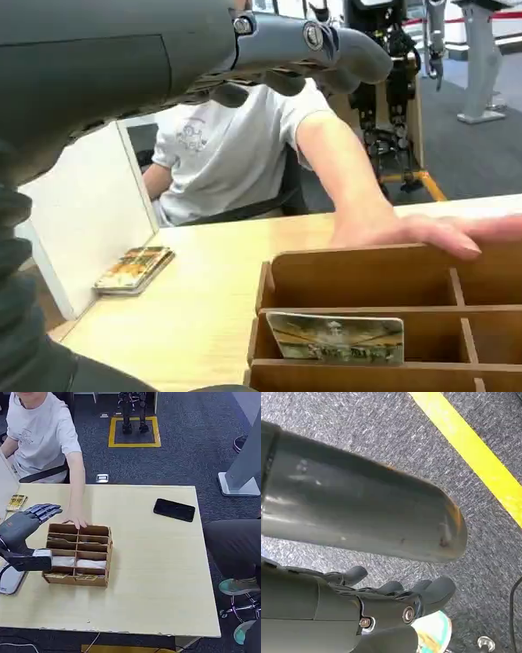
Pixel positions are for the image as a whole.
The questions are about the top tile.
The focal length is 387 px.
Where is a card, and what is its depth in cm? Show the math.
Pixel: (336, 337)
Endpoints: (274, 335), (403, 342)
Span in pixels = √((403 − 274)² + (342 − 335)²) = 129 px
Actual span ≈ 5.2 cm
Distance = focal length × actual span / span in pixels = 387 × 5.2 / 129 = 15.6 cm
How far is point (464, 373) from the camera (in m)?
0.151
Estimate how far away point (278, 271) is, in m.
0.209
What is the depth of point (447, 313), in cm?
16.9
